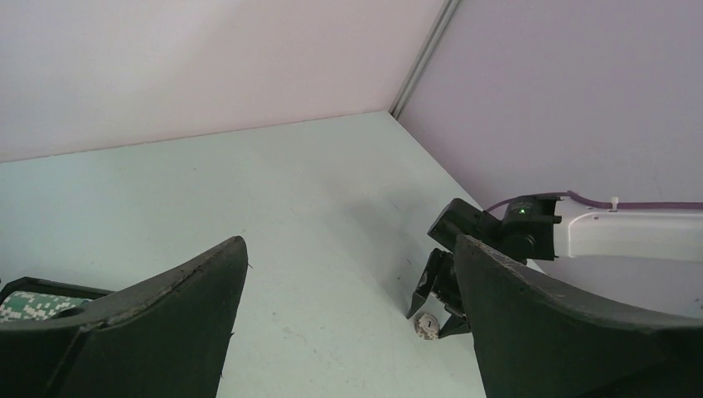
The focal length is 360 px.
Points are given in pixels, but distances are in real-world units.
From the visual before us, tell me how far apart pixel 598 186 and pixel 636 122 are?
0.143 m

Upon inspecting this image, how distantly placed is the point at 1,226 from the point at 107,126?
214 mm

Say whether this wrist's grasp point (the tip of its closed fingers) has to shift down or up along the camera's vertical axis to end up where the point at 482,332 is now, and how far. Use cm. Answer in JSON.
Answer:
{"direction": "down", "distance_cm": 2.6}

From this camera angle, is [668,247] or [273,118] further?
[273,118]

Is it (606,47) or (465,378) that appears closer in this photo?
(465,378)

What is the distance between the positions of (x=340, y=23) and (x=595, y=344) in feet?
2.590

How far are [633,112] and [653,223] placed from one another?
0.423 m

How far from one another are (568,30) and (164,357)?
0.885m

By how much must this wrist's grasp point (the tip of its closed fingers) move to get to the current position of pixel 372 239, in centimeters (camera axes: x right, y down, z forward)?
(4.0, 6.0, 56.3)

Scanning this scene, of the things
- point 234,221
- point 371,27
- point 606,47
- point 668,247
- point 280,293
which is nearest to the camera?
point 668,247

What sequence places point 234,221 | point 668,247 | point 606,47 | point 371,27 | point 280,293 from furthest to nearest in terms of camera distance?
point 371,27 > point 606,47 > point 234,221 > point 280,293 > point 668,247

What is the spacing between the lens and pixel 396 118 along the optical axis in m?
1.104

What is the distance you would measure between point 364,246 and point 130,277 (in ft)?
1.271

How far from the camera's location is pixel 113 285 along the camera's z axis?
1.585 ft

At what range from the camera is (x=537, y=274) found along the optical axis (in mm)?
99

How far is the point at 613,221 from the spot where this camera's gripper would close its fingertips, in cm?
37.1

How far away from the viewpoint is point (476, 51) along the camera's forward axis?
874 mm

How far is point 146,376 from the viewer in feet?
0.255

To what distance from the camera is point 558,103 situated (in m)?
0.765

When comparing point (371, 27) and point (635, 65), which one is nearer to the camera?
point (635, 65)

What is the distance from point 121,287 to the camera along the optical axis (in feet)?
1.590

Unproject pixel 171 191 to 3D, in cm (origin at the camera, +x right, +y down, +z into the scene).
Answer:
(-31.7, -1.4, 61.5)

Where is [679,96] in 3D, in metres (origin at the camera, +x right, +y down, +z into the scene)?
(0.570, -0.181, 0.618)

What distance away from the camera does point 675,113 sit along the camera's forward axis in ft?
2.060

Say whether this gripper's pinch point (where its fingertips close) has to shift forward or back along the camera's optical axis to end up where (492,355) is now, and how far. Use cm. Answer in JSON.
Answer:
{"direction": "back", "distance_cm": 3.9}

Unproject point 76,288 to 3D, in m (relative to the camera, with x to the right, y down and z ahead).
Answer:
(-0.330, 0.105, 0.419)

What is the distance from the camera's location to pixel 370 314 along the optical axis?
59.7 centimetres
